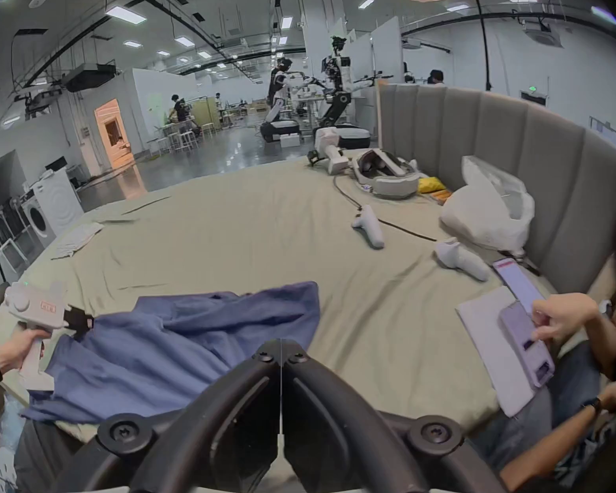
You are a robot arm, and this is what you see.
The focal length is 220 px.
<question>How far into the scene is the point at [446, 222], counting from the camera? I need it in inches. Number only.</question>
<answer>20.2</answer>
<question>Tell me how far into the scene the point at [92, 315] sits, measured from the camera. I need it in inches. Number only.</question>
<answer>13.3</answer>
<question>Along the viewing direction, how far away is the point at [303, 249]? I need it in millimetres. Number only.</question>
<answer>495</answer>
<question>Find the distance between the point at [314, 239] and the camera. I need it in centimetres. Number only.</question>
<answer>52.3</answer>
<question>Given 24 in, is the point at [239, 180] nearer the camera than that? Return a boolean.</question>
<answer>False</answer>
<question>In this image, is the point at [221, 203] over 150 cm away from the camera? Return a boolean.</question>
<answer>False</answer>
